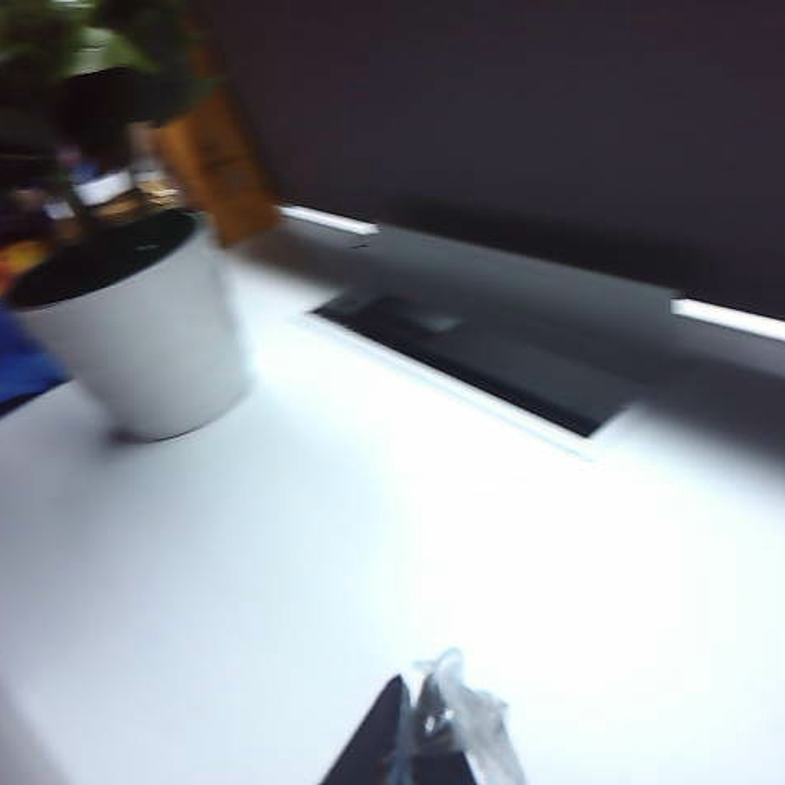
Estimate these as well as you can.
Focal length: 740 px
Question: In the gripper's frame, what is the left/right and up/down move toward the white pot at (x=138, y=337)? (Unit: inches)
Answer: Left: 8.5 in; down: 5.4 in

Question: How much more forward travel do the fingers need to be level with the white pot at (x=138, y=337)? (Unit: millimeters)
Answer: 353 mm

